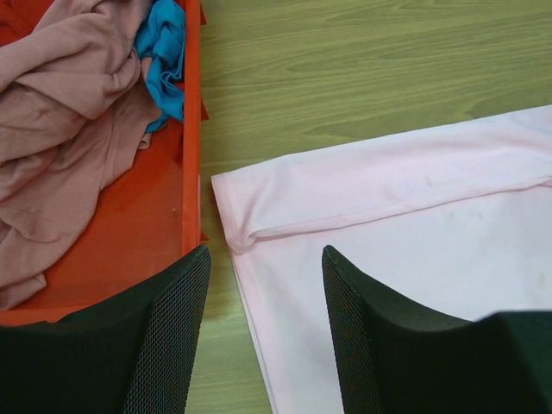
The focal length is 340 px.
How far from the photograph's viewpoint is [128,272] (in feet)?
1.145

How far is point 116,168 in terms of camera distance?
374mm

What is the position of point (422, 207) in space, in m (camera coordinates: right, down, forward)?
(0.151, -0.004, 0.354)

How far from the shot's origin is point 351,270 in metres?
0.111

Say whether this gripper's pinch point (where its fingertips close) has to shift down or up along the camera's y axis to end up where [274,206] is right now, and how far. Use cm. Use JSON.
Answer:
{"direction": "up", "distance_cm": 2.4}

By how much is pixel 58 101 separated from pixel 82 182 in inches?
3.80

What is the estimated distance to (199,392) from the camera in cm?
31.3

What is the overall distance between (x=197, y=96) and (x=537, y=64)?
40.5cm

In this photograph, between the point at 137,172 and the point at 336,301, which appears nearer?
the point at 336,301

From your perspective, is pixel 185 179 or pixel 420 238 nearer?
pixel 185 179

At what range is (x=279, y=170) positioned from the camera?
1.232 ft

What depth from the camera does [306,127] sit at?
1.292 ft

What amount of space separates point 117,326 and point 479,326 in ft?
0.204

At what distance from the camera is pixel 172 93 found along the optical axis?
1.171ft

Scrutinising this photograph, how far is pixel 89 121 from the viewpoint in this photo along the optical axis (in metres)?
0.354

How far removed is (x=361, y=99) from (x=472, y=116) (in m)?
0.128

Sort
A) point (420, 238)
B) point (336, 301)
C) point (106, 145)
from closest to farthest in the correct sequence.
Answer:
1. point (336, 301)
2. point (420, 238)
3. point (106, 145)

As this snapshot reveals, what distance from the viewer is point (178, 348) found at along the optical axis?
0.101 meters

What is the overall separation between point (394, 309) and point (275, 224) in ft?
0.922

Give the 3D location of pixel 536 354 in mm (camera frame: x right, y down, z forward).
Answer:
(24, 13, 31)

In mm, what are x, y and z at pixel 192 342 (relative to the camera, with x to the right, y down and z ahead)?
(-30, 47, 119)

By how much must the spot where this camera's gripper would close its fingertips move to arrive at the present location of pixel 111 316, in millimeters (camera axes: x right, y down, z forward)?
(-31, 5, -75)

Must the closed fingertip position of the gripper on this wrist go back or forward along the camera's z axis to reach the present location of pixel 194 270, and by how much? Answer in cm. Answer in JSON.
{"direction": "back", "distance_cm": 2.9}

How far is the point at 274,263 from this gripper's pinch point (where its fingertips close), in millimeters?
199

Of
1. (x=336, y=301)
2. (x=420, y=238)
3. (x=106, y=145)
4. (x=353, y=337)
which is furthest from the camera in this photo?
(x=106, y=145)

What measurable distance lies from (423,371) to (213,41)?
18.64 inches

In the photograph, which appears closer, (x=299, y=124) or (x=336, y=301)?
(x=336, y=301)
